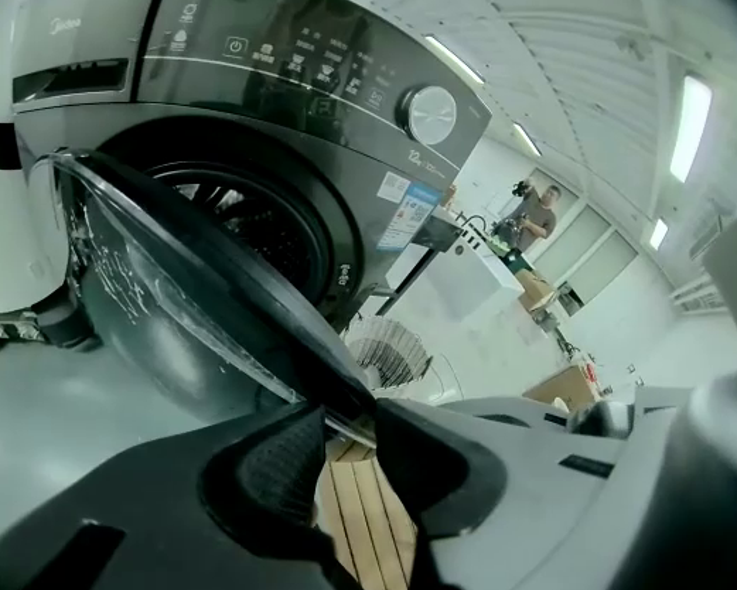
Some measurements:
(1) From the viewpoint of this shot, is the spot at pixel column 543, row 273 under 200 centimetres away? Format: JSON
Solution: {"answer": false}
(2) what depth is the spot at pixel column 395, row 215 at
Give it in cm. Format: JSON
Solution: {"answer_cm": 31.6}
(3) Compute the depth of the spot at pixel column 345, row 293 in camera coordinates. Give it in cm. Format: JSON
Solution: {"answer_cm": 43.0}
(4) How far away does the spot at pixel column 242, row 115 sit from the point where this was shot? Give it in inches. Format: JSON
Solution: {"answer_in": 5.9}
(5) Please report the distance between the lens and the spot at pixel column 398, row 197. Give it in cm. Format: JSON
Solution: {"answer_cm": 29.2}
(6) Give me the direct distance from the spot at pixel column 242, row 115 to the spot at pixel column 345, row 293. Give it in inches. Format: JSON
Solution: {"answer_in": 13.2}
